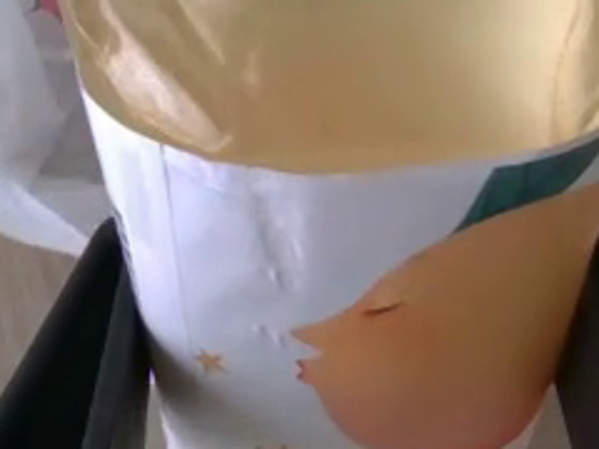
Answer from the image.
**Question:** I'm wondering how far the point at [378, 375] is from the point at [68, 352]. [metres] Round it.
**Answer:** 0.04

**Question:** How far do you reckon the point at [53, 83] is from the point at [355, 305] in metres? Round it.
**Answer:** 0.31

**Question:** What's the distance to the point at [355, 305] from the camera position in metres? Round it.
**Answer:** 0.09

